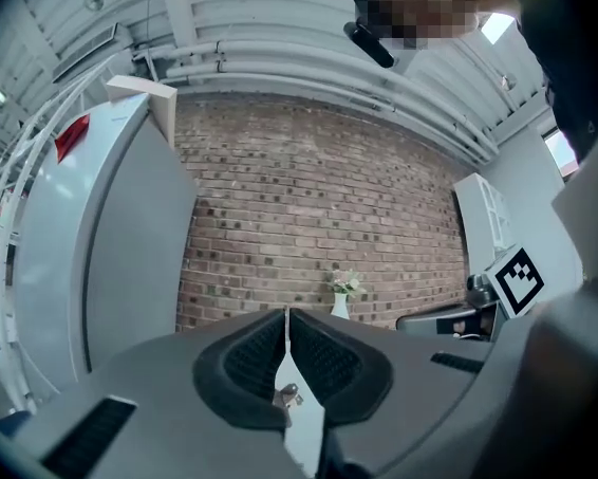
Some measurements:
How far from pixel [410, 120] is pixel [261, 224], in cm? 186 centimeters
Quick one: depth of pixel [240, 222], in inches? 33 inches
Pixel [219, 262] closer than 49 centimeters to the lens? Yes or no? no
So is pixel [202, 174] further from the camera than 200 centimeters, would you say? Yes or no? no
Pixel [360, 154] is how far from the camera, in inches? 45 inches
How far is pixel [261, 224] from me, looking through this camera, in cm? 87 centimeters
